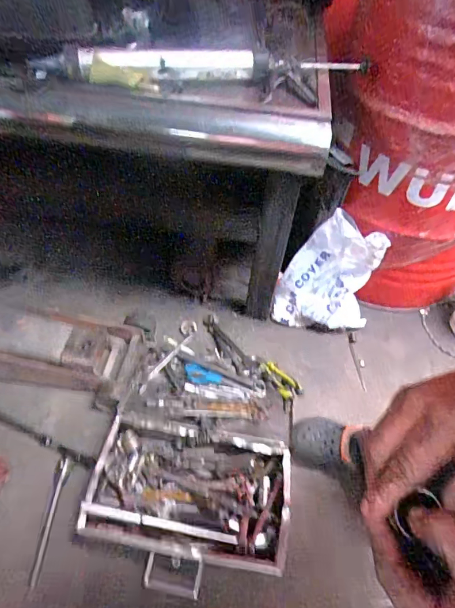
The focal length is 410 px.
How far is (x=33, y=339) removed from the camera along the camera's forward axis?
3.464 feet

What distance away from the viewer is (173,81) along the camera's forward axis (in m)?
0.855

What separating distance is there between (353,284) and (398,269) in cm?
15.6

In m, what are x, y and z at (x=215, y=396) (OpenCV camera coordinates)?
(-0.029, 0.224, 1.003)

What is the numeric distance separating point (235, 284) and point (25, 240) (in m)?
0.601

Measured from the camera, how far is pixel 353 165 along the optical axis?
1079 millimetres

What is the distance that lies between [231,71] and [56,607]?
113.8 centimetres

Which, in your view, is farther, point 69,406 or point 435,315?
point 435,315

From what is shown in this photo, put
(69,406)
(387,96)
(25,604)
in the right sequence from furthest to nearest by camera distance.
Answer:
(69,406), (387,96), (25,604)

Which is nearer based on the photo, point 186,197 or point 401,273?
point 186,197

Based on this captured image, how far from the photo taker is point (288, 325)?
1.278 metres

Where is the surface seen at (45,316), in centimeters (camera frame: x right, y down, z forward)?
(-50.9, 3.6, 115.4)

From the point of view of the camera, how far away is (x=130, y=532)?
791mm

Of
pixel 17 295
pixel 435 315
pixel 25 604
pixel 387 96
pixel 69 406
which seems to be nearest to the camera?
pixel 25 604

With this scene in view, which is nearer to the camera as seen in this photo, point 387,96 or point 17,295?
point 387,96

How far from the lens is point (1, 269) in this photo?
1165 mm

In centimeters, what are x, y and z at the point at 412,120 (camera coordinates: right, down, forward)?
(42.9, -42.5, 95.4)

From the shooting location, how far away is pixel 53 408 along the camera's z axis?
103.6 centimetres

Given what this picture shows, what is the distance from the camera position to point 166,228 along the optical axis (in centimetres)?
109.3

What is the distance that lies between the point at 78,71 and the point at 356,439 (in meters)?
0.971

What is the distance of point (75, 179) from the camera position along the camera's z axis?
3.166 ft

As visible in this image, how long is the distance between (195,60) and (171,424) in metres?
0.784

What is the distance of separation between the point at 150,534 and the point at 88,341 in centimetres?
49.7
